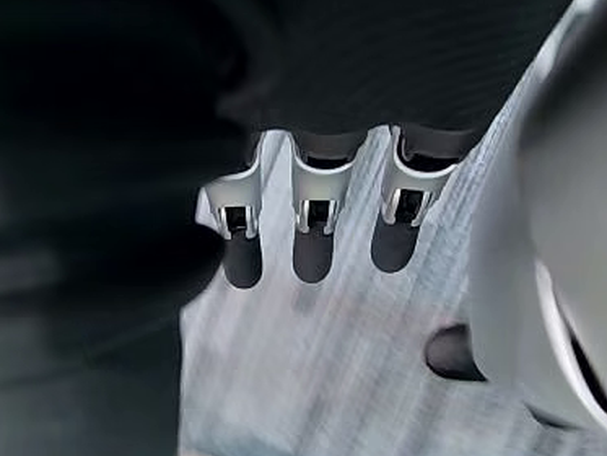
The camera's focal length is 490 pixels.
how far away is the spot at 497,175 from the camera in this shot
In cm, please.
16.1 centimetres
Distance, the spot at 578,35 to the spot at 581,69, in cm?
0.9 centimetres
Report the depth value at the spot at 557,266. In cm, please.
12.9 centimetres
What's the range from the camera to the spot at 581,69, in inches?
4.3 inches
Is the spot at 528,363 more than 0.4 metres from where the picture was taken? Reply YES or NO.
NO
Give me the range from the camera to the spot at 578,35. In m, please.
0.115 metres
